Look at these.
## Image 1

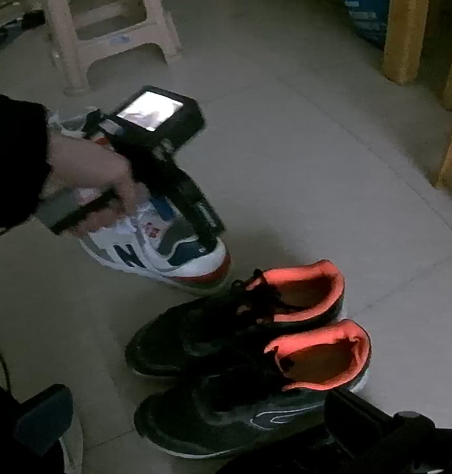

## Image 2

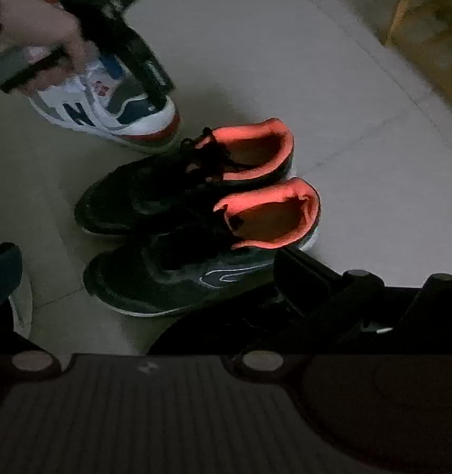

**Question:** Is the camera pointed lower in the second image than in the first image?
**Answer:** Yes.

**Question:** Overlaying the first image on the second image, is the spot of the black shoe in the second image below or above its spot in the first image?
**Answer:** Above.

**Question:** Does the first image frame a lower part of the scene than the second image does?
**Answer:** No.

